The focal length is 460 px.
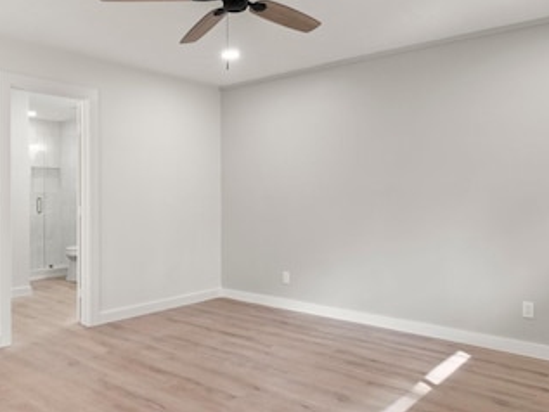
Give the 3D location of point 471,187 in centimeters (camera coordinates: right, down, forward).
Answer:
(165, -16, 429)

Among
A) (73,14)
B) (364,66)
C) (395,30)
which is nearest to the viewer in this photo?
(73,14)

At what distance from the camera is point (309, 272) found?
5.20 metres

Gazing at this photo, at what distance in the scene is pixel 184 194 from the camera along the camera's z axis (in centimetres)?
543

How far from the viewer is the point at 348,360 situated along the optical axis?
3719 mm

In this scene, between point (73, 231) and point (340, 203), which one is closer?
point (340, 203)

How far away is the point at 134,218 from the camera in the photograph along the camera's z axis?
15.8ft

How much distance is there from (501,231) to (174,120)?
343cm

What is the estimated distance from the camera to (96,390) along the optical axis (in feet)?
9.58

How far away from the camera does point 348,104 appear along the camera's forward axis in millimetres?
4933

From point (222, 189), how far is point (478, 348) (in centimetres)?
325

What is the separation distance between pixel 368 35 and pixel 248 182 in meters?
2.23

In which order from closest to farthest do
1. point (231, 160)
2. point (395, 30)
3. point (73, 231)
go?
point (395, 30) → point (231, 160) → point (73, 231)

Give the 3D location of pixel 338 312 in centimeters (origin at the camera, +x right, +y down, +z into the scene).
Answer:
(63, 110, 499)

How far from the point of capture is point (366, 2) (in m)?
3.43

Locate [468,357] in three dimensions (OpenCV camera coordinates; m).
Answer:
(1.48, 1.18, 3.92)

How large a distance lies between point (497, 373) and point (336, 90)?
293 centimetres

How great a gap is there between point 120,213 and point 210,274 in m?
1.58

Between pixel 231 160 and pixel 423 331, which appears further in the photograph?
pixel 231 160

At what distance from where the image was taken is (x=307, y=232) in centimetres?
521

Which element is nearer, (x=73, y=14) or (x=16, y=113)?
(x=73, y=14)

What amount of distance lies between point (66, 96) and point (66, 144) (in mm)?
3529

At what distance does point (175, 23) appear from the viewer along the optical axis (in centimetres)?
357
